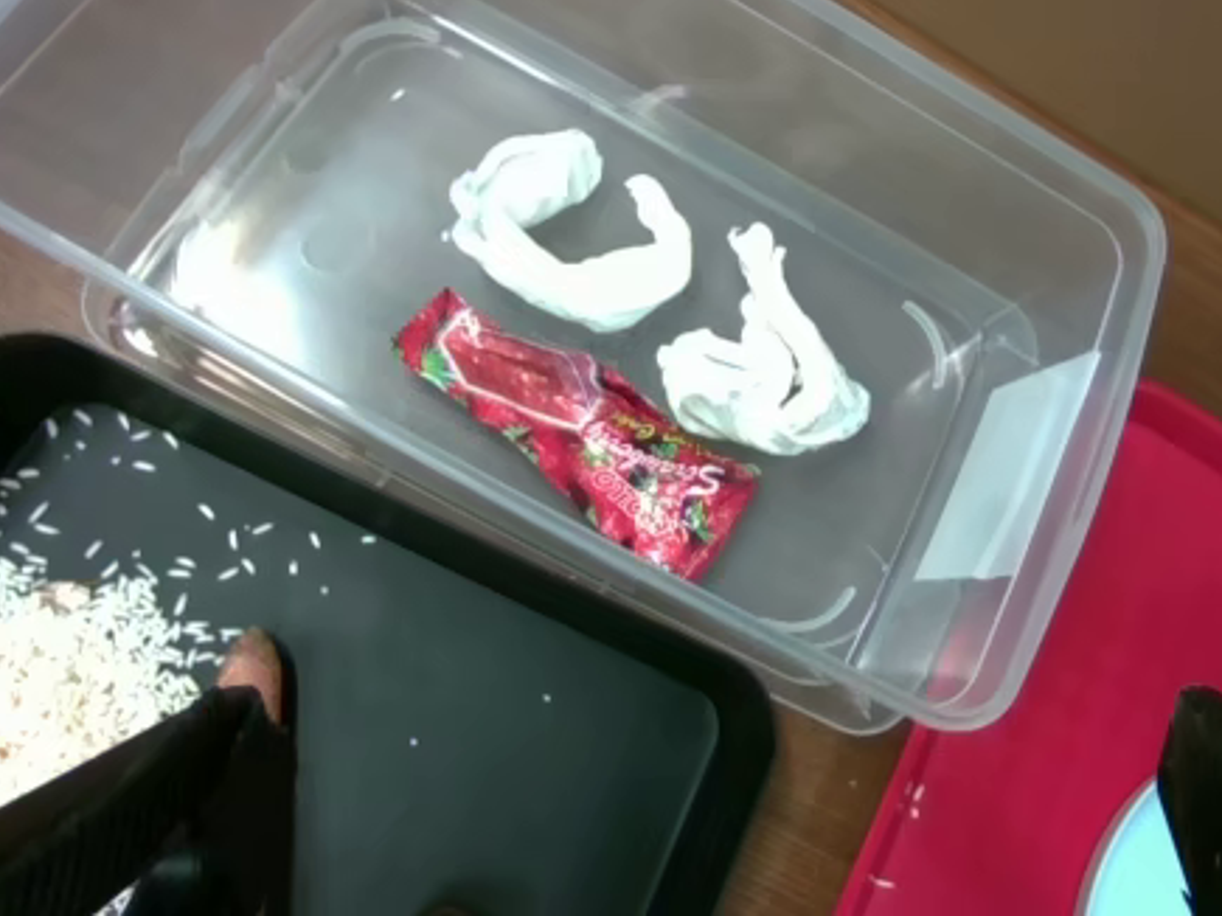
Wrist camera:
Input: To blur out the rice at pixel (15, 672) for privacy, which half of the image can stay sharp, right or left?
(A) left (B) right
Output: (B)
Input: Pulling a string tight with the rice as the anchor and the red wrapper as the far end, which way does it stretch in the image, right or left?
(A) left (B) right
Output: (B)
